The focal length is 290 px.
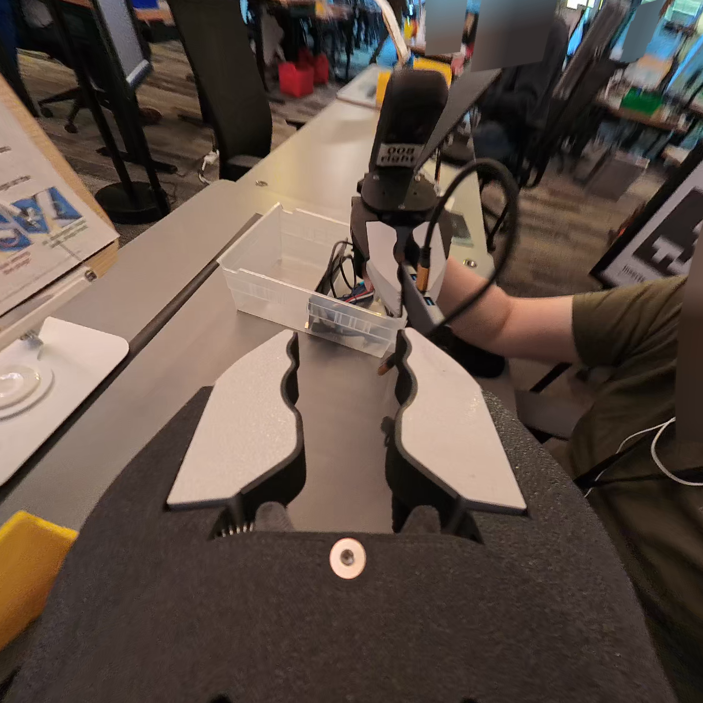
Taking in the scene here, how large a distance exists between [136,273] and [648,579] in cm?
82.9

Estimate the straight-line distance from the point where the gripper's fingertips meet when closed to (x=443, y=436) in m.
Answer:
0.078

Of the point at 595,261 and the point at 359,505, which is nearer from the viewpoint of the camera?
the point at 359,505

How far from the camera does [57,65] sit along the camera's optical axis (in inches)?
120.63

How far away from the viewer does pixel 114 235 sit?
1.122 feet

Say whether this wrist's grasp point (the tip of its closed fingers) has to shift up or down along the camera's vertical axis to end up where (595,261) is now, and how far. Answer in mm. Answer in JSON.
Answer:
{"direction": "up", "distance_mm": 739}

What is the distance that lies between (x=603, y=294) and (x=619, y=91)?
516.2 cm

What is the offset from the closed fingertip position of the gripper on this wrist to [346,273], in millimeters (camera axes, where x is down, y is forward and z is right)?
(-154, 470, -8)

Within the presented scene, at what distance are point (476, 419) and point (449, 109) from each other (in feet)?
2.994

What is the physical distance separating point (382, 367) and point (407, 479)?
0.753ft

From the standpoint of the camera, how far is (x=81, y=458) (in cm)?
33.0

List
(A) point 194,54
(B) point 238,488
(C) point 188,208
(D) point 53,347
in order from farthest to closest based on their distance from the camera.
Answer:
1. (A) point 194,54
2. (C) point 188,208
3. (D) point 53,347
4. (B) point 238,488

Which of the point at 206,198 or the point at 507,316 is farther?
the point at 206,198

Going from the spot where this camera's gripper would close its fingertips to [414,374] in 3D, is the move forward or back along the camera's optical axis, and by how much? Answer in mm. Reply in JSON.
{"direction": "back", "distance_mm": 45}

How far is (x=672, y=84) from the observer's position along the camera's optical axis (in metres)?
3.563

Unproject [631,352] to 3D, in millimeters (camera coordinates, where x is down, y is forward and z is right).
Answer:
(2, 402, 381)

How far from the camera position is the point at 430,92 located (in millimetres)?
208

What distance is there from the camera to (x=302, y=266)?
0.615m

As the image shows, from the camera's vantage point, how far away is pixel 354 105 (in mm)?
1581

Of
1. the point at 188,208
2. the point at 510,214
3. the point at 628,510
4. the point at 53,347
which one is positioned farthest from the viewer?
the point at 188,208

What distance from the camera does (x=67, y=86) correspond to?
280.0 cm

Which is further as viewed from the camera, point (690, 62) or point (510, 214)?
point (690, 62)

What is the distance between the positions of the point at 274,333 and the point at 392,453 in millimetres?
442

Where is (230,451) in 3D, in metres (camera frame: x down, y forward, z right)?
(0.024, 0.072, -0.029)

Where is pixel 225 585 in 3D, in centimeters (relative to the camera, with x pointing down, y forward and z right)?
(3.6, 4.6, -2.0)

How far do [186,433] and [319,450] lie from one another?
0.327 meters

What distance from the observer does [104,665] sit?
38mm
